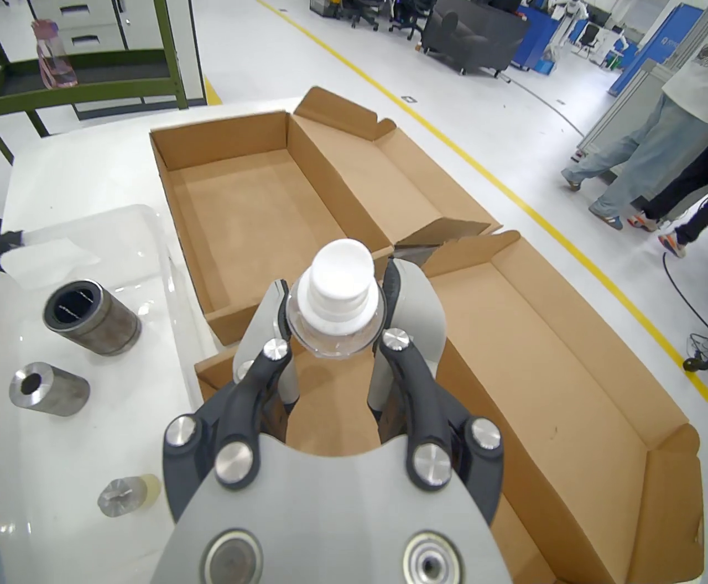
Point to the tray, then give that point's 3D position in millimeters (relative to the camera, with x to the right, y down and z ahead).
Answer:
[142, 243], at (-216, -39, 275)

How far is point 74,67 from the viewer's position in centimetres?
88.7

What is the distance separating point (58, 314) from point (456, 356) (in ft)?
1.177

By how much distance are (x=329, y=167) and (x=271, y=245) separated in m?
0.137

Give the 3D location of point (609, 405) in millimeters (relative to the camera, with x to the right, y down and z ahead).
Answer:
(326, 153, 296)

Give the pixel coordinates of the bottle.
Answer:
(340,271)

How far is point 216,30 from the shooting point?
2.329m

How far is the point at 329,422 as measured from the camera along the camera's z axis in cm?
25.7

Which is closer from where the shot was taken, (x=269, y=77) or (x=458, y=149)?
(x=458, y=149)

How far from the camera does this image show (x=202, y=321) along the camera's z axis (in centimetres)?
29.4

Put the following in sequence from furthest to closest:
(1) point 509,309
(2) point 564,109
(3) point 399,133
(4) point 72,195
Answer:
(2) point 564,109, (3) point 399,133, (4) point 72,195, (1) point 509,309

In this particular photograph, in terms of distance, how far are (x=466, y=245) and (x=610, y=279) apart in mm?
1606

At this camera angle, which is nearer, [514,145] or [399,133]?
[399,133]

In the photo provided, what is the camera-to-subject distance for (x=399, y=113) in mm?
1869

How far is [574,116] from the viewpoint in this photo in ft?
8.142

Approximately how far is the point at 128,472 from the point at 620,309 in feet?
5.965

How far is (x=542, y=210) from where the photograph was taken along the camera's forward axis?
150.2 cm

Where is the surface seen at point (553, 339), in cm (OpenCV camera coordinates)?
(27.6, 7.8, 33.4)

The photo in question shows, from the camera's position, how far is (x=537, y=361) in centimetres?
28.4
